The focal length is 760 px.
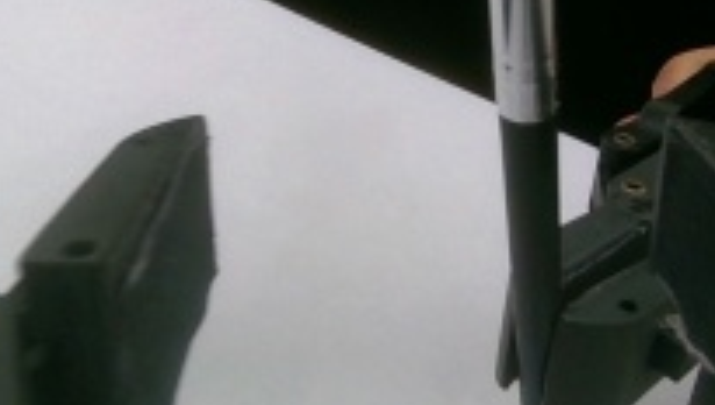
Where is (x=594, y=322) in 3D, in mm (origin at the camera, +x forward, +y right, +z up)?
(121, 37, -19)

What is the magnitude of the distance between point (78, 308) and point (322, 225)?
0.264 metres

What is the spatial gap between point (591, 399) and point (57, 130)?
0.263 metres

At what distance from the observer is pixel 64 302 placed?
6.6 cm

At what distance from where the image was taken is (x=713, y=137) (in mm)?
95

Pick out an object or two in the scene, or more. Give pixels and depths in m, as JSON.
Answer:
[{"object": "brush", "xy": [528, 228], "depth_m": 0.108}]

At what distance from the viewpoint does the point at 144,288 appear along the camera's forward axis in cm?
7.2

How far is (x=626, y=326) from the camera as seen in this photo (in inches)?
4.81

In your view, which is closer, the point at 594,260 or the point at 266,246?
the point at 594,260

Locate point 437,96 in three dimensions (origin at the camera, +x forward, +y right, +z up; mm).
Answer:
(494, 53, 71)

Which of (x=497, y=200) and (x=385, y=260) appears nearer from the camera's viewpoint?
(x=385, y=260)

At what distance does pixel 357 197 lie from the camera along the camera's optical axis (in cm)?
35.7

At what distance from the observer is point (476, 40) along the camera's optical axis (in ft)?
3.616

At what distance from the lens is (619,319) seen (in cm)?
12.3

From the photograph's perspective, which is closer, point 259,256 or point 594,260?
point 594,260

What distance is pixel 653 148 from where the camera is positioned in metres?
0.179
